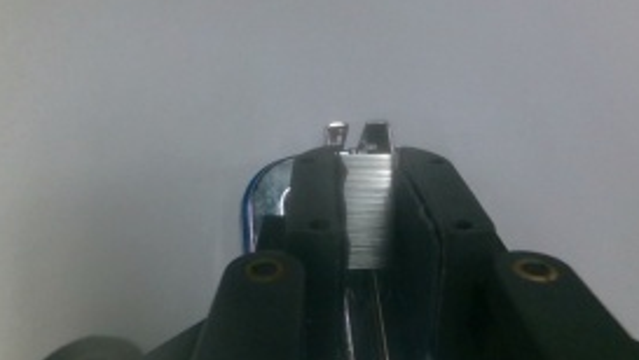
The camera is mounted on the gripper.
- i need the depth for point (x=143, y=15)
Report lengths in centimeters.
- Maybe 17.0 centimeters.
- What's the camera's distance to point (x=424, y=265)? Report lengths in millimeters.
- It's roughly 78 millimeters from the lens.
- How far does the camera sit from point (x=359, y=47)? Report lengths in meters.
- Somewhere near 0.168 meters.
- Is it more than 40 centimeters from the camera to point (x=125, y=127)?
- no
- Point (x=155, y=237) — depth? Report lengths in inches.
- Around 5.6 inches.
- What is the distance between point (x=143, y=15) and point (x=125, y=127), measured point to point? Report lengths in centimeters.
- roughly 4.3 centimeters
